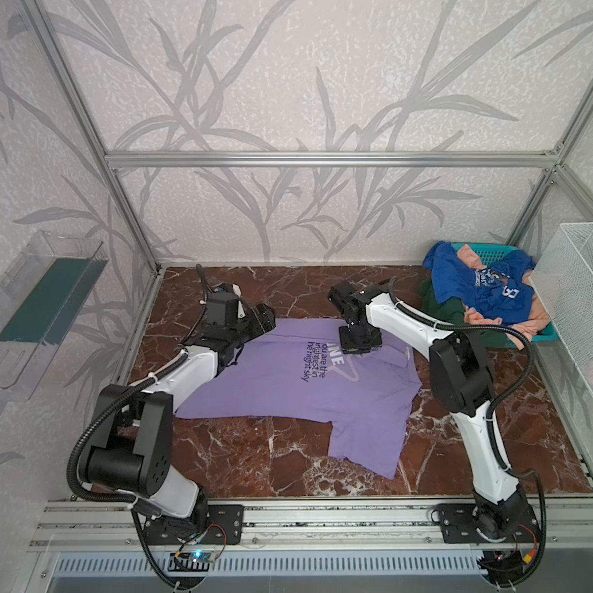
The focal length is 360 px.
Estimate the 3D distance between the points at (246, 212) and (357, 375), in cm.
59.3
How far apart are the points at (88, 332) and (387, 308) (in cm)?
76.0
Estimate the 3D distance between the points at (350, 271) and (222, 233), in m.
0.443
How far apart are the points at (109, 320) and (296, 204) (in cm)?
63.5
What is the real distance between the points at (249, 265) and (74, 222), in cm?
52.2
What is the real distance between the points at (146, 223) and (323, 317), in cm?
62.9
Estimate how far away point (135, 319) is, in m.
1.157
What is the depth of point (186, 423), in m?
0.898
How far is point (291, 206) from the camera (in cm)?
111.6
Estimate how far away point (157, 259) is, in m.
1.262
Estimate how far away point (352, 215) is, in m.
1.142
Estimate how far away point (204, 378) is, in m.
0.630
